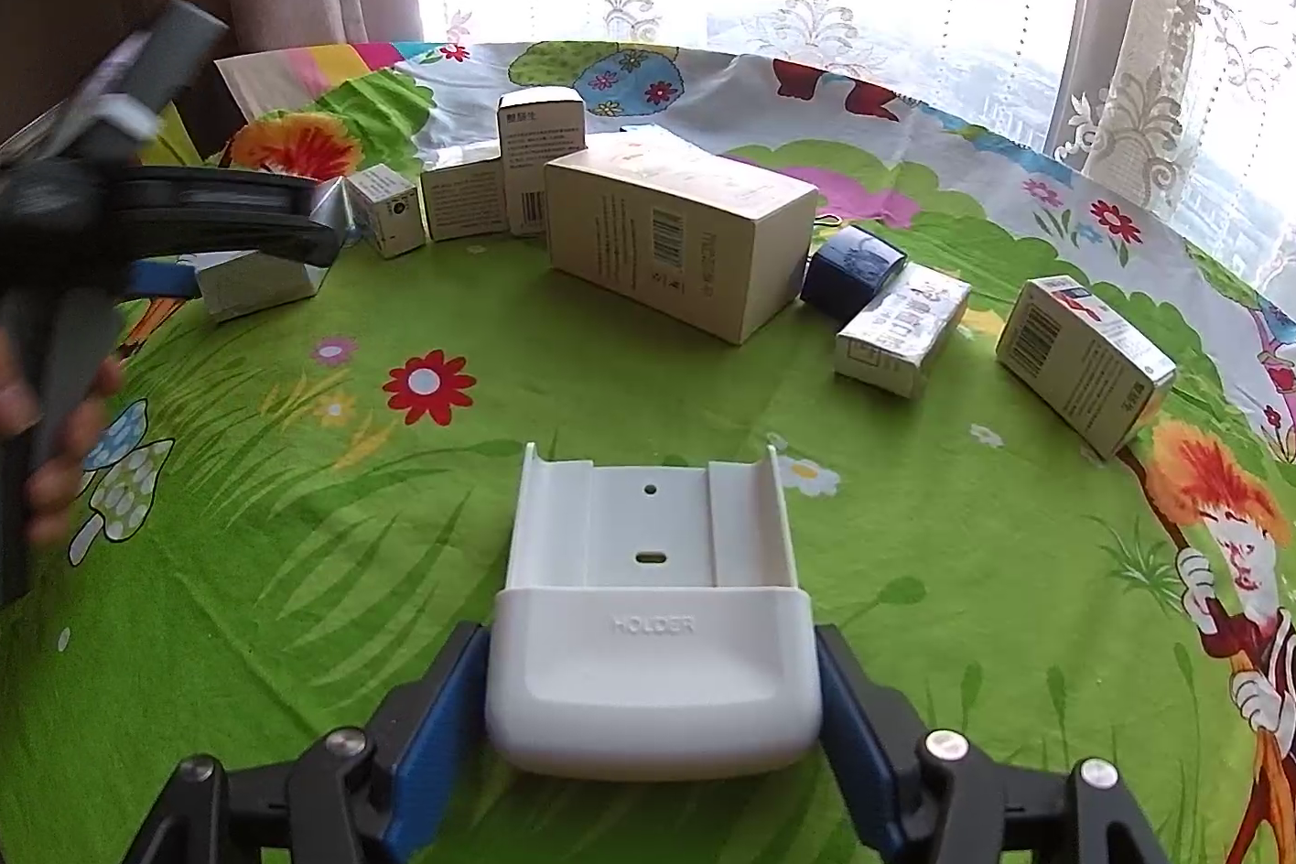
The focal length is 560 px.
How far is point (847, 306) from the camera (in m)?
0.204
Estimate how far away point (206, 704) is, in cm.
10.8
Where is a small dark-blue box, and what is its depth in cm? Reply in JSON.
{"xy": [850, 266], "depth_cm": 19.6}
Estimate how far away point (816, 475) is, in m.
0.158
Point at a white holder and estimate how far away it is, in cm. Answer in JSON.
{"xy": [653, 638], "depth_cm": 9.9}
